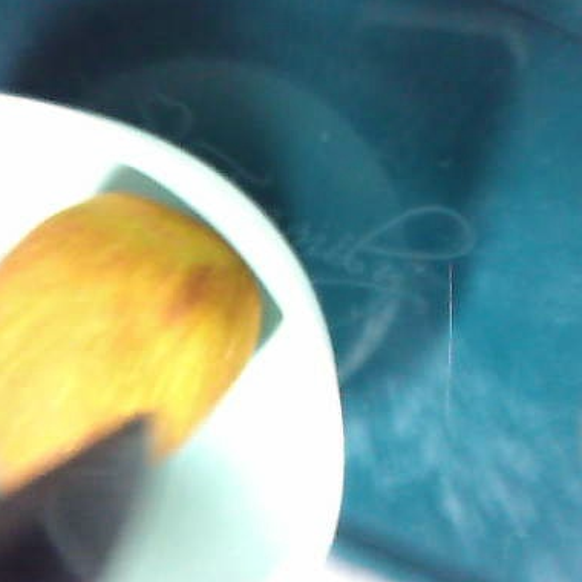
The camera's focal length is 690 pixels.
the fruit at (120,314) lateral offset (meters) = left by 0.046
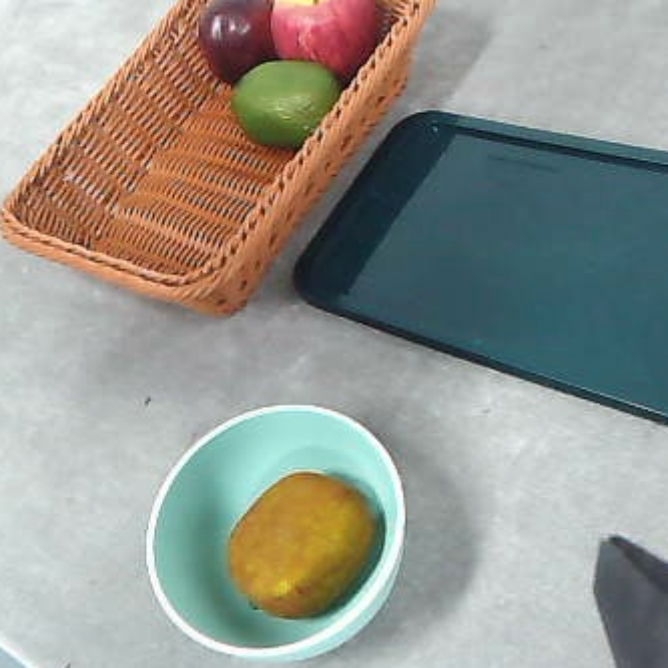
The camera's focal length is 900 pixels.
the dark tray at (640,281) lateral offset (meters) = right by 0.195
